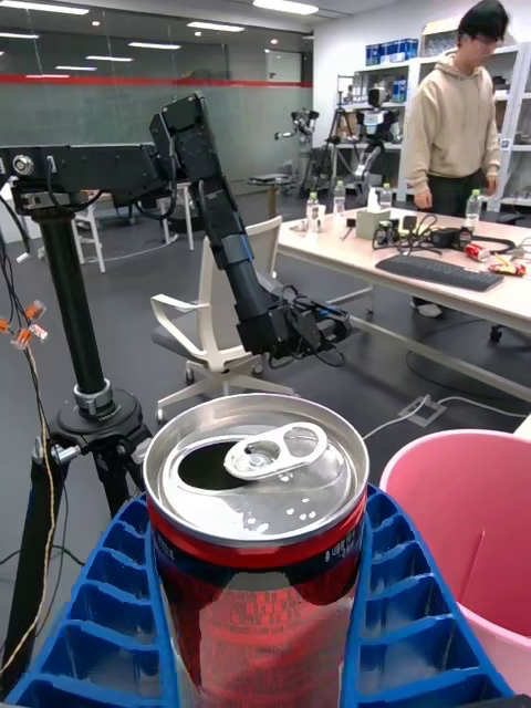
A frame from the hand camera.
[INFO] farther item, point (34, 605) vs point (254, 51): point (254, 51)
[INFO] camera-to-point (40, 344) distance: 2.97 m
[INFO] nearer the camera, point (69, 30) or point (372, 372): point (372, 372)
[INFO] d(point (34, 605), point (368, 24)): 8.06 m
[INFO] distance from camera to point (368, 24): 6.39 m
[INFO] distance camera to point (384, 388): 2.32 m
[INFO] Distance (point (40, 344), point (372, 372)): 2.21 m
